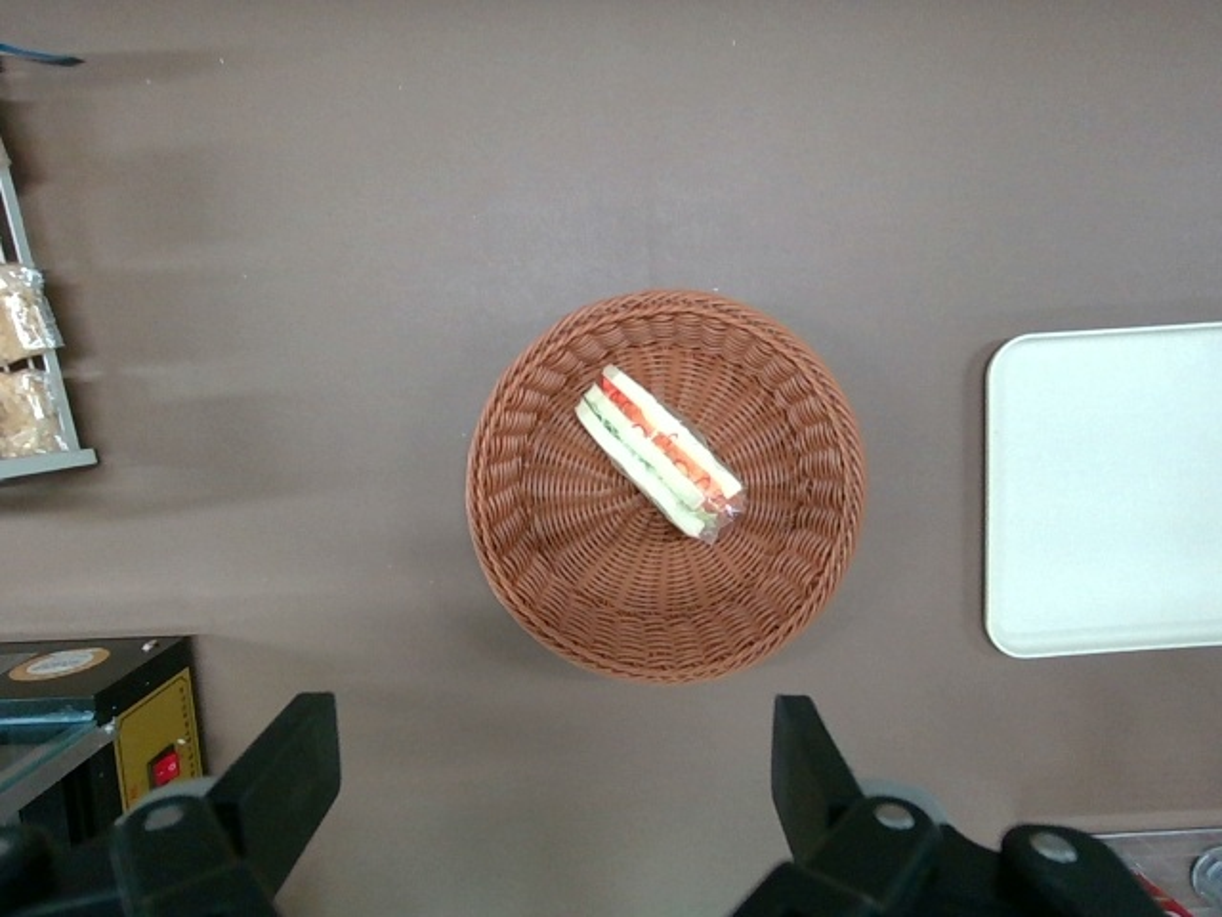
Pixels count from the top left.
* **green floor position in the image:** No green floor in this image.
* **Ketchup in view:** No.
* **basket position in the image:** (535, 554)
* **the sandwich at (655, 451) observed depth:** 0.497 m.
